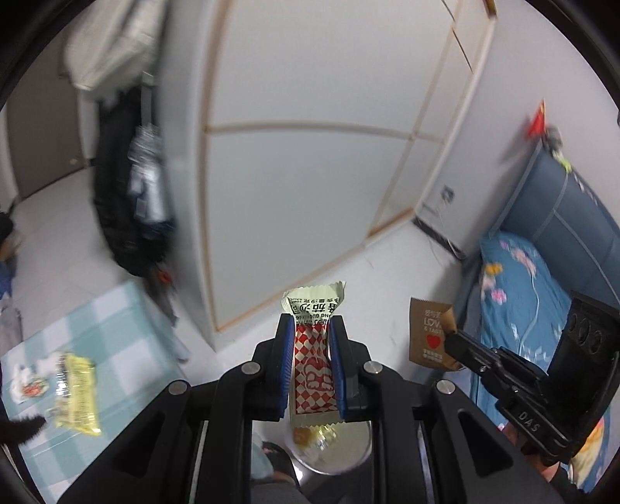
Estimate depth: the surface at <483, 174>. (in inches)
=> That's 46.3 inches.
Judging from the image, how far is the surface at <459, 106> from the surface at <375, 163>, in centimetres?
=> Best guess: 96.7 centimetres.
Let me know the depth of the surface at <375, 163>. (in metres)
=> It's roughly 0.689 metres from the lens.
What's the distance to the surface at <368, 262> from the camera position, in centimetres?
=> Estimated at 126.0 centimetres.
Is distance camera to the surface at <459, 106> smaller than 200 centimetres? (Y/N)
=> Y
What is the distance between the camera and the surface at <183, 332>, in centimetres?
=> It's roughly 74.4 centimetres from the lens.
